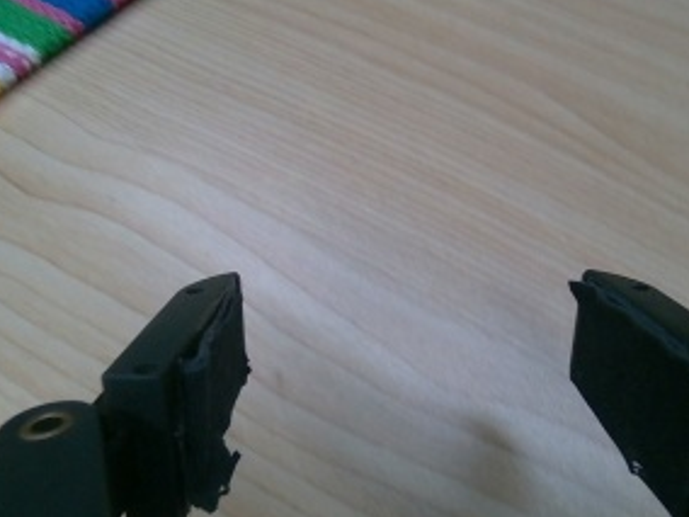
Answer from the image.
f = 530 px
Find which of the point at (x=311, y=125) and the point at (x=100, y=423) lies farther from the camera. Reply in plain English.
Answer:
The point at (x=311, y=125).
What's the camera depth reading for the point at (x=112, y=425)? In cm, please. Reply in plain English.
Answer:
6.7 cm.
camera to the point at (x=622, y=341) distance pls
In cm, please. Reply in plain English.
Answer:
The camera is 8.2 cm from the point at (x=622, y=341).
From this vantage point, how far off is the point at (x=137, y=384)? In cm, please. Reply in plain English.
Answer:
Roughly 6.6 cm.
Give me the range from the camera to the point at (x=219, y=324). In cm, please. Reply in plain English.
Answer:
Depth: 8.3 cm.
How far is it from the point at (x=219, y=324) over to the point at (x=112, y=425)? In cm, please. Reply in plain English.
Answer:
approx 2.2 cm
What is the distance between the camera and the point at (x=200, y=430)? In cm, please. Reply in plain English.
Answer:
It's roughly 7.2 cm from the lens.
